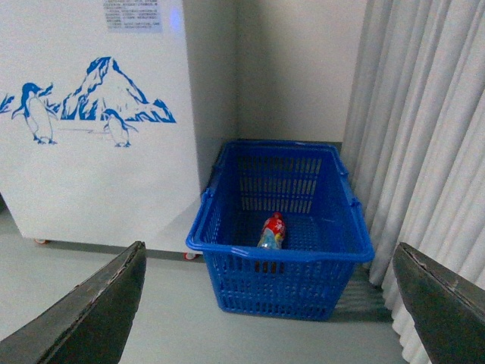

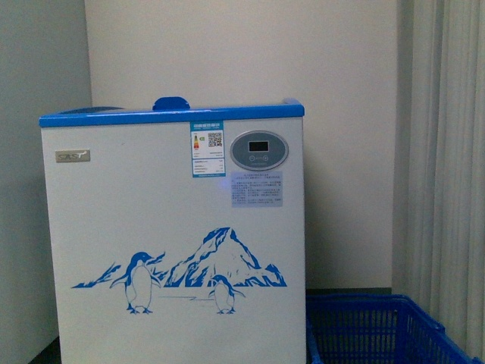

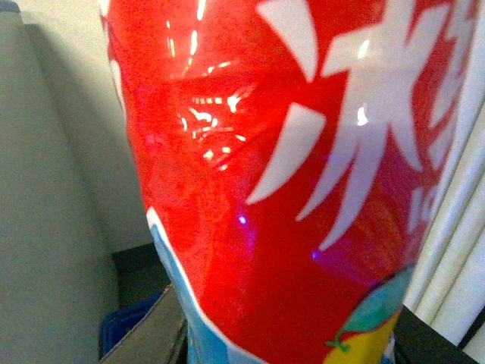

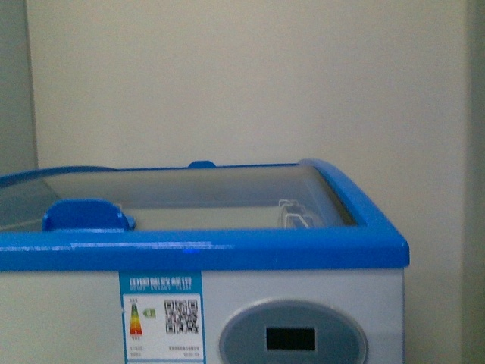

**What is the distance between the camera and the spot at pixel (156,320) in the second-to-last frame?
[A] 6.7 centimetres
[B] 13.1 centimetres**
A

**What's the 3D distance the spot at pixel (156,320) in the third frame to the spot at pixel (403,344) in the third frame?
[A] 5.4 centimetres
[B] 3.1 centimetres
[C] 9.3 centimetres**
A

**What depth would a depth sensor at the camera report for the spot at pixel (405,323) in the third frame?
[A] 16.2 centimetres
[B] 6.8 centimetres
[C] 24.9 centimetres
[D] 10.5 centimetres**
B

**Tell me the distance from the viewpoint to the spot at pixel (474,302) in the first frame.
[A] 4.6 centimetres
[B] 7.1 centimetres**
B

